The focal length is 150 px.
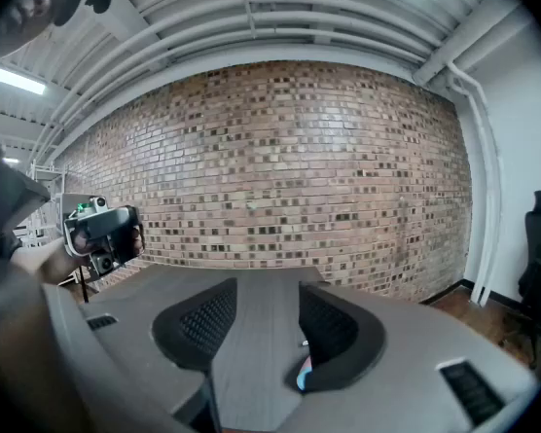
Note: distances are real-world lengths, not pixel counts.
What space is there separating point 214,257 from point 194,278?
252mm

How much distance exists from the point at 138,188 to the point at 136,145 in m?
0.416

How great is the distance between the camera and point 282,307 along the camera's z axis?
54.5 cm

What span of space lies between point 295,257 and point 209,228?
0.638 meters

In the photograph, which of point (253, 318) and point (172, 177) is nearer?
point (253, 318)

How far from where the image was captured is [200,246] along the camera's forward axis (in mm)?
1014

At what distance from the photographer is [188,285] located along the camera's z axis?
698 mm

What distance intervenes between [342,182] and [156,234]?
4.896 feet

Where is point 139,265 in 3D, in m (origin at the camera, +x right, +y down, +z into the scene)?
(-1.214, 0.472, 1.059)

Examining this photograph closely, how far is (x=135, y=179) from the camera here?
990 mm

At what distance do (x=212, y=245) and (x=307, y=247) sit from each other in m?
0.675

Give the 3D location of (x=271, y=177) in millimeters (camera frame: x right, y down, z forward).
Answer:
(10, -261, 958)

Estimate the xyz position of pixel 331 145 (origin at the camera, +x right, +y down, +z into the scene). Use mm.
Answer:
(435, -500, 932)

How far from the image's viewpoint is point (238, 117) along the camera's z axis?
0.932m

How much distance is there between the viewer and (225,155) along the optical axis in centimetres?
95.5

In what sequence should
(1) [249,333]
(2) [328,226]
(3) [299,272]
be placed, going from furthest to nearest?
1. (2) [328,226]
2. (3) [299,272]
3. (1) [249,333]

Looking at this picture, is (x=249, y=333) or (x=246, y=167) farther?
(x=246, y=167)

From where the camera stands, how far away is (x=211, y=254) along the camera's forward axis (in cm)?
101.5

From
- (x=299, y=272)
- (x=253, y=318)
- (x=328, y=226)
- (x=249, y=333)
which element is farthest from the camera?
(x=328, y=226)

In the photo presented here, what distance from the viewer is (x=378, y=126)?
0.909 meters

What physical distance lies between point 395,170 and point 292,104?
3.128 feet

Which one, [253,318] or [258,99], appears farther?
[258,99]

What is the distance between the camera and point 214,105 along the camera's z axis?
0.927m
